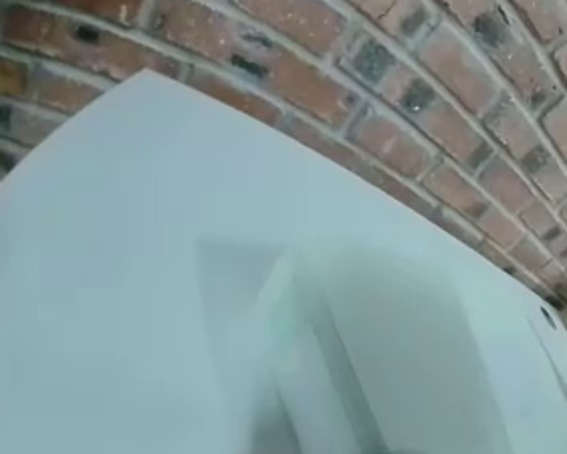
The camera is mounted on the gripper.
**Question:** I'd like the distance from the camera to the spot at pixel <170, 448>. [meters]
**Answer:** 0.111

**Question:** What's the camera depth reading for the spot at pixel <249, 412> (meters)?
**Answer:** 0.134

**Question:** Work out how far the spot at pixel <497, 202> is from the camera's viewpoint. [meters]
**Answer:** 0.401

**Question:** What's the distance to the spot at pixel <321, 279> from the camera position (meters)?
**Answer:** 0.135

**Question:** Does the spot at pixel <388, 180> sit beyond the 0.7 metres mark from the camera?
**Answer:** no

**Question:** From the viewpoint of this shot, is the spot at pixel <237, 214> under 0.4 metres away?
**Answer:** yes

